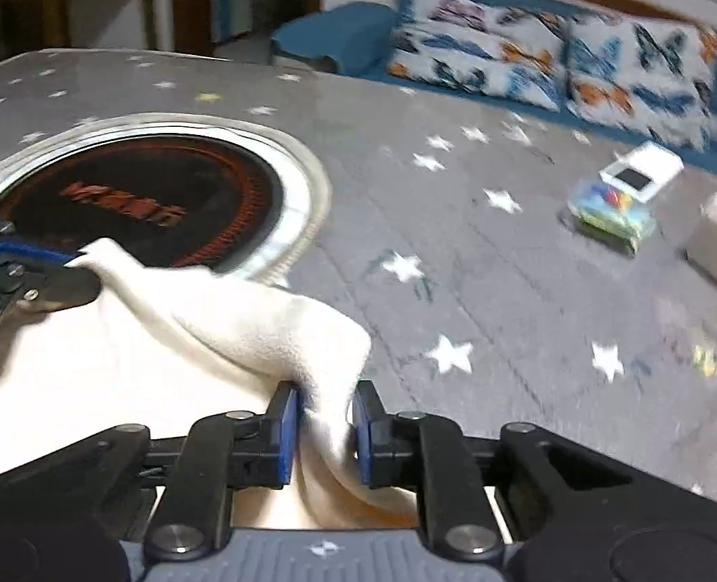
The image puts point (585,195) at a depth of 14.0 inches.
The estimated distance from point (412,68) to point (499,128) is 49.9 inches.
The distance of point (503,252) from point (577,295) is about 2.2 inches.
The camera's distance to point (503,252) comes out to 12.3 inches.
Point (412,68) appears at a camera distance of 62.9 inches.
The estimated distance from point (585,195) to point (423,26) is 63.4 inches.
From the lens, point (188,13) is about 89.4 inches away.
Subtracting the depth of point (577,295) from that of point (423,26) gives 54.8 inches.
